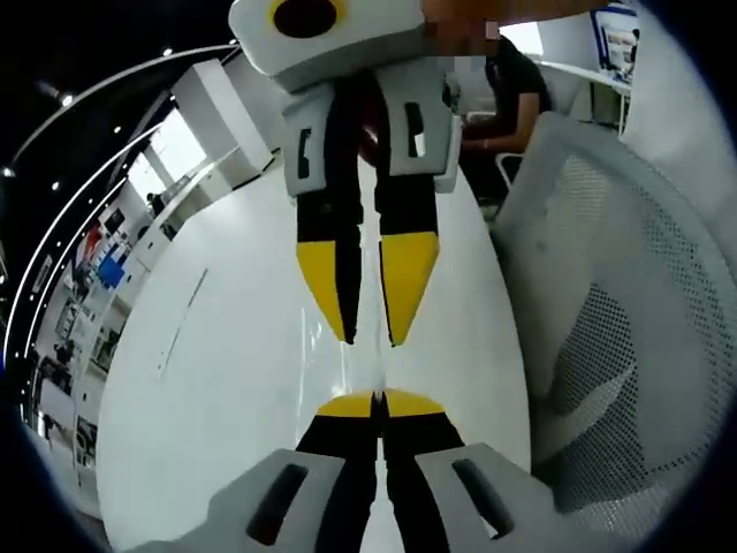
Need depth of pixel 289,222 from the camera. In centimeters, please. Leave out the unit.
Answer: 46.1
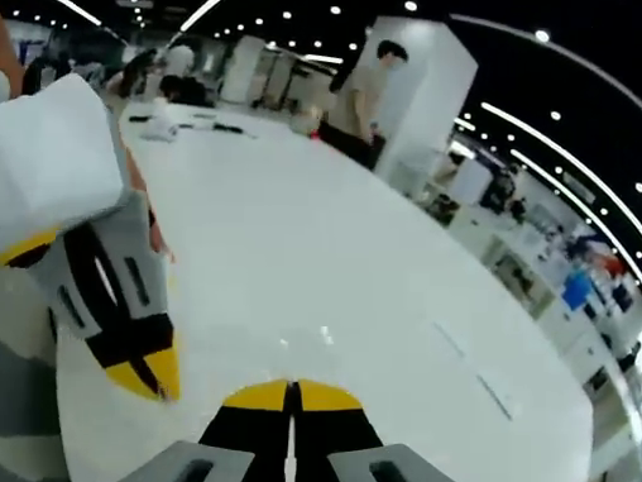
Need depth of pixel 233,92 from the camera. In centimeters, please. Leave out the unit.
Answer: 434.9
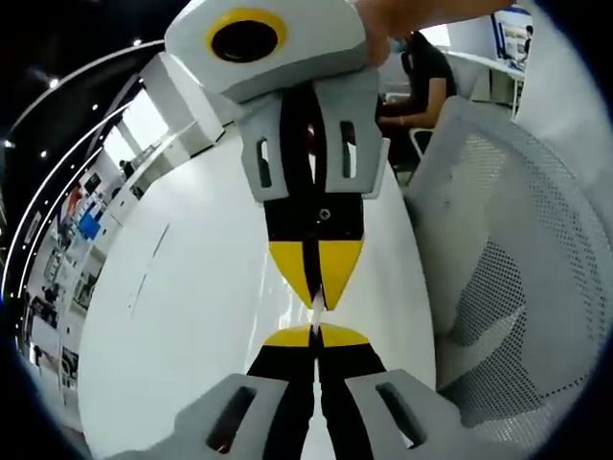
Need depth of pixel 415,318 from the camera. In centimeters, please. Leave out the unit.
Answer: 17.8
